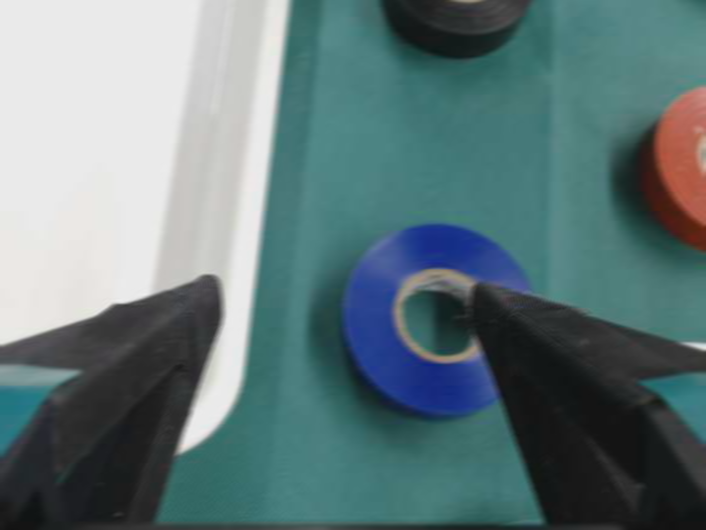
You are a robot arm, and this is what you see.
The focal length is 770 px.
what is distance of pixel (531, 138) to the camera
34.3 cm
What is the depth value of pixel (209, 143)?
32.0 cm
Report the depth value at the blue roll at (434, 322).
30.9 cm
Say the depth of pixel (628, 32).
37.0 cm
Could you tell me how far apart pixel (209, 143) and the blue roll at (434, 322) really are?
11.9 cm
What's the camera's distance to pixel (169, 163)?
31.2 cm
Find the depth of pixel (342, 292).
30.8 cm
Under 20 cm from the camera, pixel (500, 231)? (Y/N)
N
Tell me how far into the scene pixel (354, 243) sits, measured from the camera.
31.6 cm
